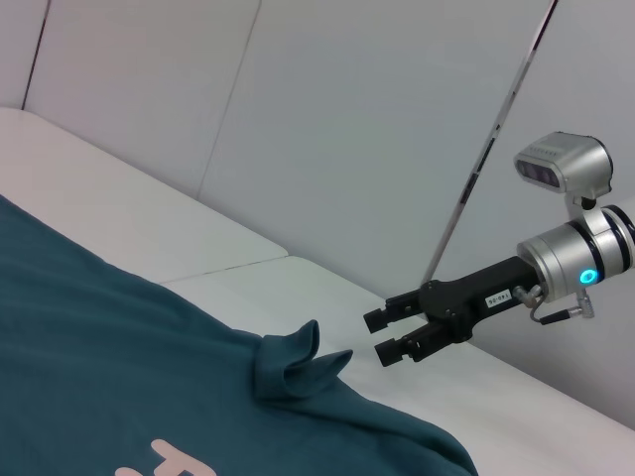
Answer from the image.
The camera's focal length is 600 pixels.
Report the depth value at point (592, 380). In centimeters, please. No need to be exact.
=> About 78 centimeters
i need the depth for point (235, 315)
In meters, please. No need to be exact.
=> About 0.62 meters
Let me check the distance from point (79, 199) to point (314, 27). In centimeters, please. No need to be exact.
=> About 40 centimeters
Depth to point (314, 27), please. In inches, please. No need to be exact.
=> About 34 inches
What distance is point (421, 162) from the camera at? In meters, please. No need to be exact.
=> About 0.83 meters
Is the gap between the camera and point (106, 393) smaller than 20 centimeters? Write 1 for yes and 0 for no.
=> 0
